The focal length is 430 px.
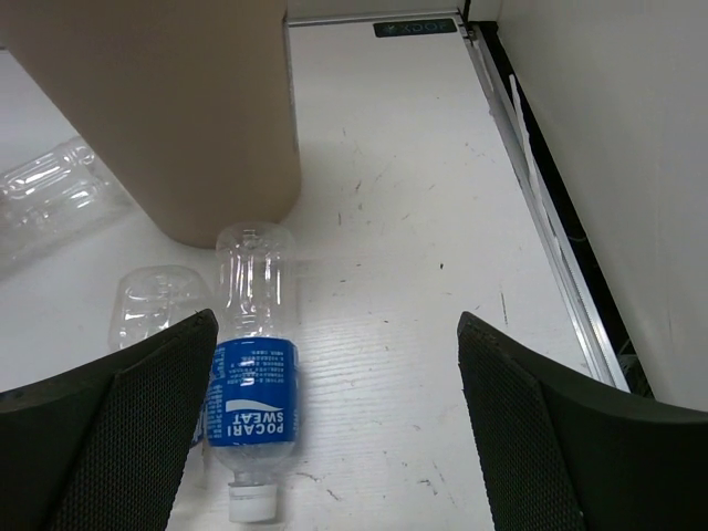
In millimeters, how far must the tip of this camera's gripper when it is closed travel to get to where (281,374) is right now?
162

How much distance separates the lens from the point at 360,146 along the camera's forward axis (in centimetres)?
47.3

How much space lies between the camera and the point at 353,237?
1.360 feet

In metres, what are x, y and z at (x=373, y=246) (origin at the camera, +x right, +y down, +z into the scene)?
(0.018, -0.024, 0.409)

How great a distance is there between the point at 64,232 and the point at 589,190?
1.757ft

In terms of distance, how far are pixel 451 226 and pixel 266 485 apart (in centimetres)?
27.4

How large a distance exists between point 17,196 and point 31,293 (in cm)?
12.7

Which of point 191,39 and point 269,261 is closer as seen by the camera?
point 191,39

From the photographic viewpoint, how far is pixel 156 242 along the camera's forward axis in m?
0.415

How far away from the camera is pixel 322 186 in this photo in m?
0.445

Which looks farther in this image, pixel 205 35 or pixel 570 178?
pixel 570 178

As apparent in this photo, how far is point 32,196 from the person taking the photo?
44.6cm

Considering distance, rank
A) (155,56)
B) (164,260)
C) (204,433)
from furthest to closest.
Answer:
(164,260) → (204,433) → (155,56)

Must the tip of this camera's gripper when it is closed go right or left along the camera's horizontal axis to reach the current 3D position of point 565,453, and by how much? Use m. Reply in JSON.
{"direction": "right", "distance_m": 0.042}

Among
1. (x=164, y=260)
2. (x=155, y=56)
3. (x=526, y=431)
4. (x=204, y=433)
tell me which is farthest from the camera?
(x=164, y=260)

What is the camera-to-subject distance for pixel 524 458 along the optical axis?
0.294 ft

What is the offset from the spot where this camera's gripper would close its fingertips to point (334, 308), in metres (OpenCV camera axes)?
(-0.011, 0.015, 0.229)

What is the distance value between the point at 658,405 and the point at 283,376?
25.0 cm

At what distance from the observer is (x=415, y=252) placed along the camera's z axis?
1.327 feet

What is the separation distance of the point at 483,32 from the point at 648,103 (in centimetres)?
35.1

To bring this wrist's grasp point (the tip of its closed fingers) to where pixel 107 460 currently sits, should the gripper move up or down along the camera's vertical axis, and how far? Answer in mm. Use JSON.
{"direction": "down", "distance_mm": 20}

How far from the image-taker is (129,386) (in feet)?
0.302

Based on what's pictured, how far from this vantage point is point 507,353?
10.4cm

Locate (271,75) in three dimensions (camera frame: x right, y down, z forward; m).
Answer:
(-0.057, -0.135, 0.296)

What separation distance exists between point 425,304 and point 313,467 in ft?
0.522

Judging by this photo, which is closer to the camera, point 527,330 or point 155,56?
point 155,56

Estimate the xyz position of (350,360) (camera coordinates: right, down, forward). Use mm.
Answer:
(-3, 72, 355)
